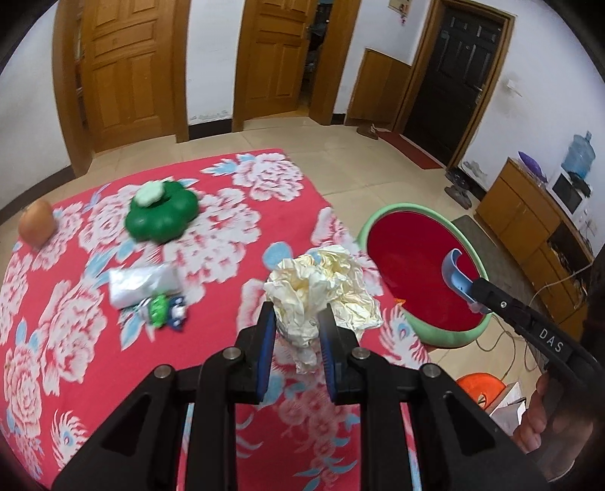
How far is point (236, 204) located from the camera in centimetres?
28.3

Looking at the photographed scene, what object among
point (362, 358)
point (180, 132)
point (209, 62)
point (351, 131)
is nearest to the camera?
point (362, 358)

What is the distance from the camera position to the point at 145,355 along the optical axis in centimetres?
14.9

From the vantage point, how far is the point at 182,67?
3.381 ft

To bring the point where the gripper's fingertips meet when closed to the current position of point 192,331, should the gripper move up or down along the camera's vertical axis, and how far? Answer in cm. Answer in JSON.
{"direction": "down", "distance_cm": 3.5}

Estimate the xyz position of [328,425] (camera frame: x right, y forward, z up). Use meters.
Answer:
(0.022, 0.142, -0.137)

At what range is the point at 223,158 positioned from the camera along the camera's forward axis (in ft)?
1.170

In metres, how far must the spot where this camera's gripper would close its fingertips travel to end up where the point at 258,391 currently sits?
0.069

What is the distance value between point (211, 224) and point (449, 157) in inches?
102.89

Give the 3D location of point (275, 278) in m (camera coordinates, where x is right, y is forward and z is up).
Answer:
(-0.012, 0.118, -0.015)

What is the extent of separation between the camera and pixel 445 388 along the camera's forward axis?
0.052 metres

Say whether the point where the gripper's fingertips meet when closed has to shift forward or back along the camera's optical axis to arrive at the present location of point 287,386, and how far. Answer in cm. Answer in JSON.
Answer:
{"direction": "forward", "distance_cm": 3.0}

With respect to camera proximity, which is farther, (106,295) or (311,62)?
(311,62)

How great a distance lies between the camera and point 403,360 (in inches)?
7.30

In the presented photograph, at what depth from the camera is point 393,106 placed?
2139mm

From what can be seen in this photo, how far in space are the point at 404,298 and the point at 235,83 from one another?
172.6cm

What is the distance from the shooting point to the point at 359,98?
1922mm

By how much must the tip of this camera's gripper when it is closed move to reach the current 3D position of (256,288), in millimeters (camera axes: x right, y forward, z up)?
(-39, 78, -1)

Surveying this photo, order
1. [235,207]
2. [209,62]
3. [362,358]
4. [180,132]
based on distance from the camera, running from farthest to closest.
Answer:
[180,132] → [209,62] → [235,207] → [362,358]

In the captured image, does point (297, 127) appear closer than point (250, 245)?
No

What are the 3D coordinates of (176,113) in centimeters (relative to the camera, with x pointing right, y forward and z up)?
(-88.6, 128.3, 97.4)

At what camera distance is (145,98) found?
1.194m

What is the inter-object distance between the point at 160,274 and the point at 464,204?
2.028m

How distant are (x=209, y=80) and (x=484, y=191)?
2.527 metres

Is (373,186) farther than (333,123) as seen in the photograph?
No

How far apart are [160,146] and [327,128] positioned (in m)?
1.493

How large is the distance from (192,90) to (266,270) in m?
1.658
